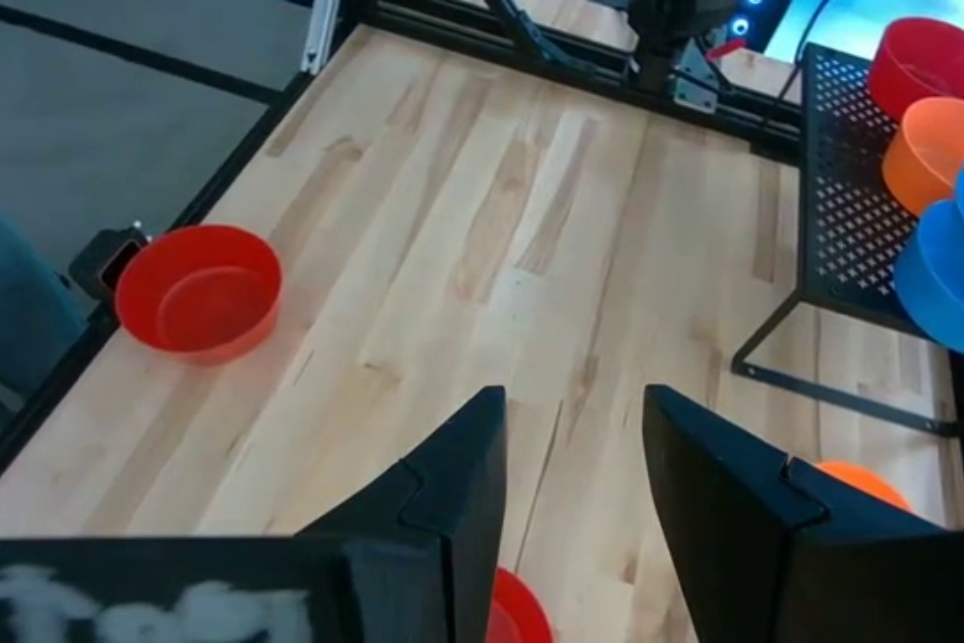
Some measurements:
Q: How far must the end effector move forward until its tips are level with the black perforated tray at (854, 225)?
A: Roughly 356 millimeters
Q: Which way to the black perforated tray from the tool tip, left or right?
A: Right
